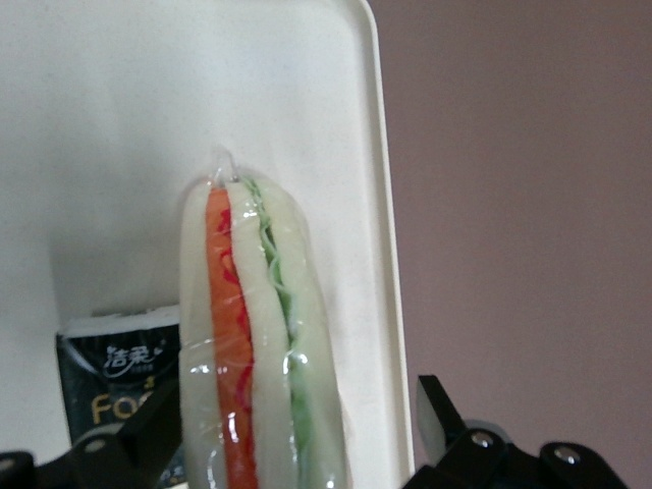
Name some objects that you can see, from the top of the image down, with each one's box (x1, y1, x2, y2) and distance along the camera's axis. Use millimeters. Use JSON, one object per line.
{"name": "white tray", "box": [0, 0, 413, 489], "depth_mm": 177}
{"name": "plastic-wrapped hot dog sandwich", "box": [180, 176, 348, 489], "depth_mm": 125}

